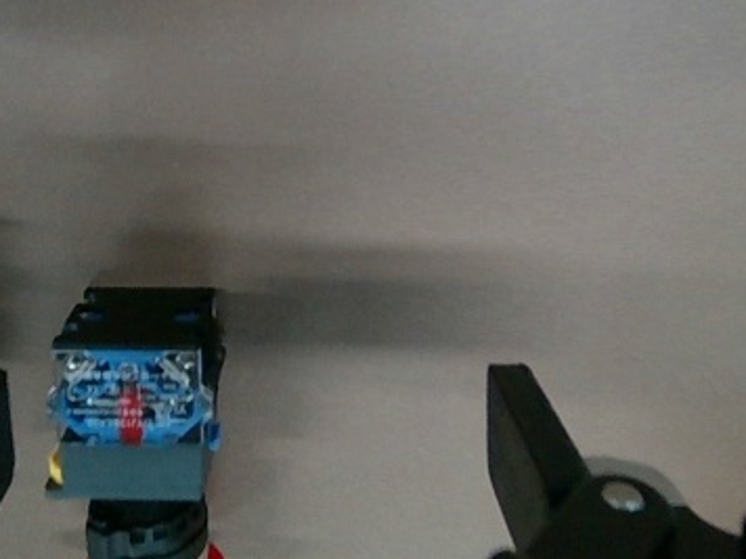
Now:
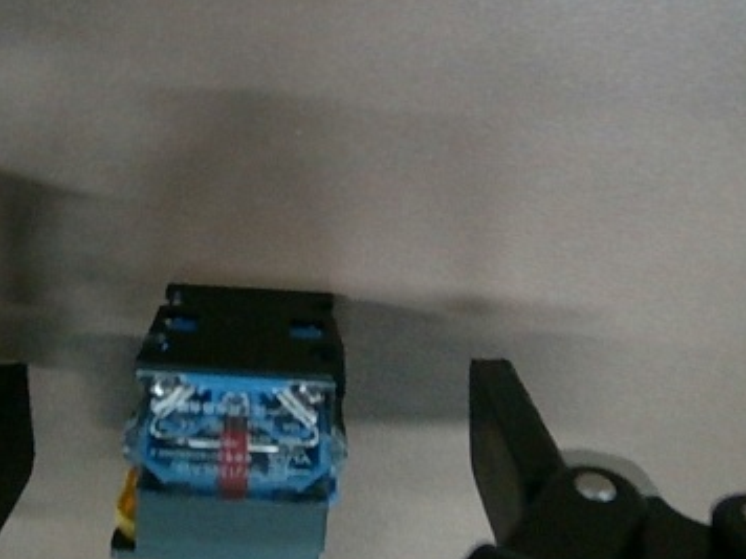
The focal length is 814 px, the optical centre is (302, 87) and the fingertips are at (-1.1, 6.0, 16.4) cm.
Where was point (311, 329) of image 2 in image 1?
[190, 314]
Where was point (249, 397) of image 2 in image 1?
[138, 366]
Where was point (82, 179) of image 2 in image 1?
[16, 209]
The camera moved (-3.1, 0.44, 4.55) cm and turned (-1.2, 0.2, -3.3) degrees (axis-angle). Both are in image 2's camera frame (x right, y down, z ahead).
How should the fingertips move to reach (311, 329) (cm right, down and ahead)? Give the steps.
In image 1: (190, 314)
Lens distortion: small
Without the rotation = (190, 314) rotated by (1.2, -0.2, 3.3) degrees = (175, 289)
Shift in x = 175 - 311 = -136 px
Pixels from centre = 175 - 302 = -127 px
Depth = (focal length * move right - pixels from centre * move ahead) / shift = (814 * (-3.1) - (-127) * 4.55) / (-136) = (-2523.4 - (-577.85)) / (-136) = -1945.55 / (-136) = 14.3 cm
Right of the camera = (x - centre x) * depth / focal length = (311 - 302) * 14.3 / 814 = 0.2 cm
Down from the camera = (y - centre y) * depth / focal length = (329 - 87) * 14.3 / 814 = 4.3 cm
Offset = (right, down, depth) - fingertips = (0.2, 4.3, 14.3) - (-1.1, 6.0, 16.4) = (1.3, -1.7, -2.1) cm
Would the fingertips close on that exact spot? no
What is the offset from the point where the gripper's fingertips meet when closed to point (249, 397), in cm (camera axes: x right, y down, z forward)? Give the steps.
In image 1: (138, 366)
Lens distortion: small
Without the rotation = (138, 366) rotated by (1.2, -0.2, 3.3) degrees = (121, 337)
Shift in x = 121 - 249 = -128 px
Pixels from centre = 121 - 302 = -181 px
Depth = (focal length * move right - pixels from centre * move ahead) / shift = (814 * (-3.1) - (-181) * 4.55) / (-128) = (-2523.4 - (-823.55)) / (-128) = -1699.85 / (-128) = 13.3 cm
Right of the camera = (x - centre x) * depth / focal length = (249 - 302) * 13.3 / 814 = -0.9 cm
Down from the camera = (y - centre y) * depth / focal length = (397 - 87) * 13.3 / 814 = 5.1 cm
Offset = (right, down, depth) - fingertips = (-0.9, 5.1, 13.3) - (-1.1, 6.0, 16.4) = (0.2, -0.9, -3.1) cm
Would the fingertips close on that exact spot? maybe
